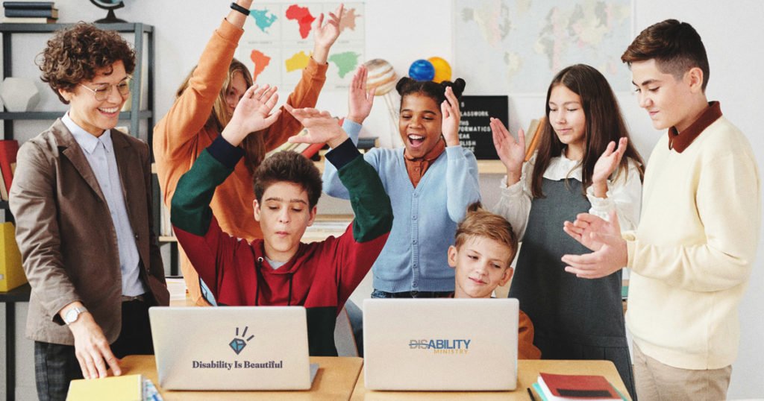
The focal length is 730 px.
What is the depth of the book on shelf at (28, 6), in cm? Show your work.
Edge pixels: (2, 5), (54, 5)
Physical span ≈ 23.8 cm
Apparent span = 54 − 2 = 52 px
Depth = focal length × physical span / apparent span = 730 × 23.8 / 52 = 334.1 cm
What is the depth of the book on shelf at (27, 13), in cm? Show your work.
Edge pixels: (4, 13), (58, 14)
Physical span ≈ 25.1 cm
Apparent span = √((58 − 4)² + (14 − 13)²) = 54 px
Depth = focal length × physical span / apparent span = 730 × 25.1 / 54 = 339.3 cm
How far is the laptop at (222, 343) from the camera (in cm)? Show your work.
Edge pixels: (153, 347), (308, 345)
Physical span ≈ 32.6 cm
Apparent span = √((308 − 153)² + (347 − 345)²) = 155 px
Depth = focal length × physical span / apparent span = 730 × 32.6 / 155 = 153.5 cm
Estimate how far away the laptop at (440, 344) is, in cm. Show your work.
Edge pixels: (364, 344), (518, 344)
Physical span ≈ 31.8 cm
Apparent span = 518 − 364 = 154 px
Depth = focal length × physical span / apparent span = 730 × 31.8 / 154 = 150.7 cm
